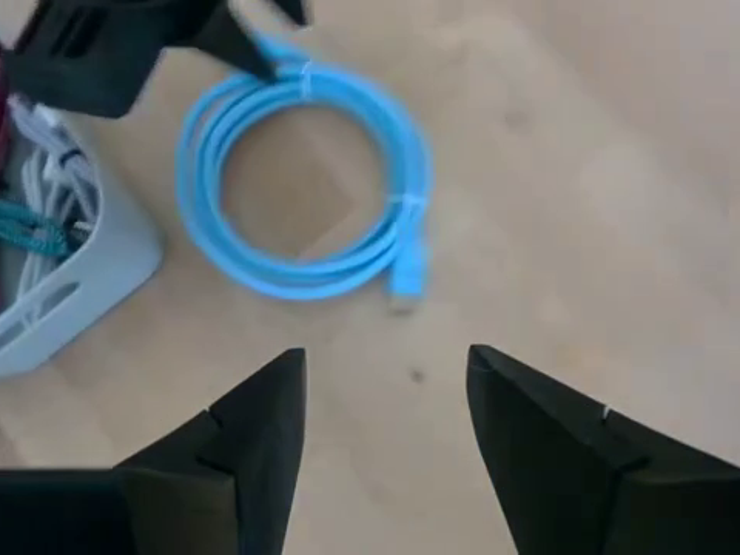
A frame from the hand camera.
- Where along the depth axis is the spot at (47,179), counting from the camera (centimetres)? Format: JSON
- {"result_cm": 26.2}
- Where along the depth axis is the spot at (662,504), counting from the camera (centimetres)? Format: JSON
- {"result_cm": 5.3}
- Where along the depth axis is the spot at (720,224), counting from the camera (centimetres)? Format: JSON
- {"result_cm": 27.4}
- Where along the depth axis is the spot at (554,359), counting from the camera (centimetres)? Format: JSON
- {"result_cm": 26.6}
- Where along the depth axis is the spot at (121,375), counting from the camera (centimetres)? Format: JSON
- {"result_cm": 27.1}
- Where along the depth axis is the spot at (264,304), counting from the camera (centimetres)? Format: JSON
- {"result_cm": 27.6}
